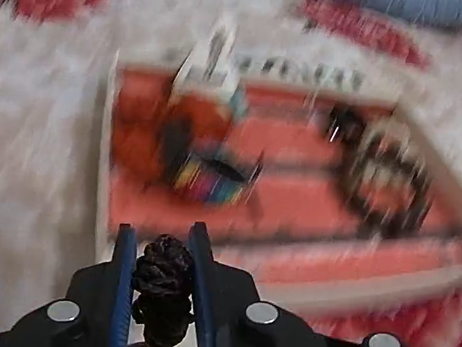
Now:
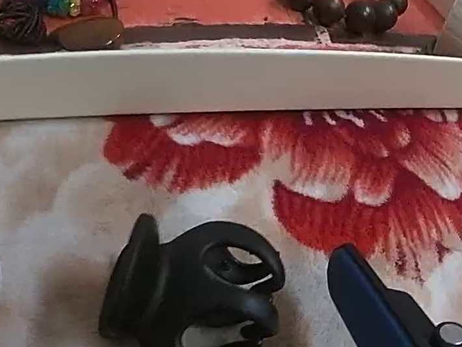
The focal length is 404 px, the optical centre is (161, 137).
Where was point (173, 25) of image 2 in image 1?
[279, 229]
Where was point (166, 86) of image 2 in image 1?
[302, 304]
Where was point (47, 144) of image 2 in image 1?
hidden
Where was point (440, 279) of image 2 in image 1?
out of view
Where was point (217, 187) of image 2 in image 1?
out of view
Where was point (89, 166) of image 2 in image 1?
out of view
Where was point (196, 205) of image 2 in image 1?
out of view
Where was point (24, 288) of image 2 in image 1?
out of view
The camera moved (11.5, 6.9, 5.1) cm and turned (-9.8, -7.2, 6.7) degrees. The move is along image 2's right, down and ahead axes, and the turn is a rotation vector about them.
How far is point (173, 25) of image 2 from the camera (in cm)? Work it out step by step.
Same point in image 1: (279, 229)
Lens distortion: too large to triangulate
Depth by eye: about 21.4 cm
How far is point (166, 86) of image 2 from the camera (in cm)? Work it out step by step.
Same point in image 1: (302, 304)
Lens distortion: too large to triangulate
Depth by eye: about 15.9 cm
